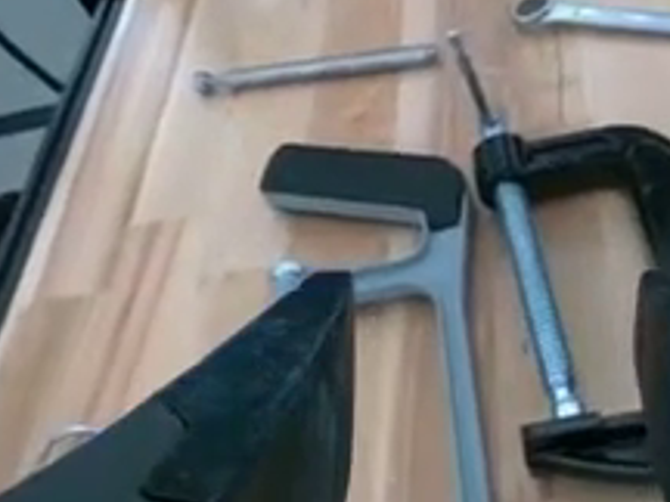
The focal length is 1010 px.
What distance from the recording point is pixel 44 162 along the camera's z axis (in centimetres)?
54.2

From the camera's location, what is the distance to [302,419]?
0.250 feet

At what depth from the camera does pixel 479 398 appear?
1.162ft

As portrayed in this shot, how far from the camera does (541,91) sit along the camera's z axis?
1.444ft

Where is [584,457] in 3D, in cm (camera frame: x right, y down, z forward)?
(7.8, 6.4, 31.6)

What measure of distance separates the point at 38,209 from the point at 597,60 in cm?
28.5

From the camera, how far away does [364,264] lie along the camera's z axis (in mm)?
413

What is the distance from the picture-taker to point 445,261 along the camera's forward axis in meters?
0.39

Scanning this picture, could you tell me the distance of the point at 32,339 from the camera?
457 mm

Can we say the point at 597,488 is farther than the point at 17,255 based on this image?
No

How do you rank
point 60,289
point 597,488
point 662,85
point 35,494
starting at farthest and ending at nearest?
1. point 60,289
2. point 662,85
3. point 597,488
4. point 35,494

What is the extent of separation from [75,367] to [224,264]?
7.4 cm

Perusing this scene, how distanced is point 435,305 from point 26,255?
22.2 centimetres

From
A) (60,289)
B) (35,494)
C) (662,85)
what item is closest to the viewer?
(35,494)

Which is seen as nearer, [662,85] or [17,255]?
[662,85]

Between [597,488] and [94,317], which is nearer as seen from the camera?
[597,488]

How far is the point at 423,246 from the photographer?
0.39m

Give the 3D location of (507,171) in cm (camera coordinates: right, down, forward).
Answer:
(6.7, -3.1, 38.4)

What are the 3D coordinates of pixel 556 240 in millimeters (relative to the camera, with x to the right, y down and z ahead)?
(86, -5, 385)

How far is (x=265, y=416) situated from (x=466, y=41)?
16.89 inches

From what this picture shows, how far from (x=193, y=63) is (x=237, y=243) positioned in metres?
0.15

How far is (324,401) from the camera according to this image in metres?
0.09

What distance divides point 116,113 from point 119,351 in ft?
0.54
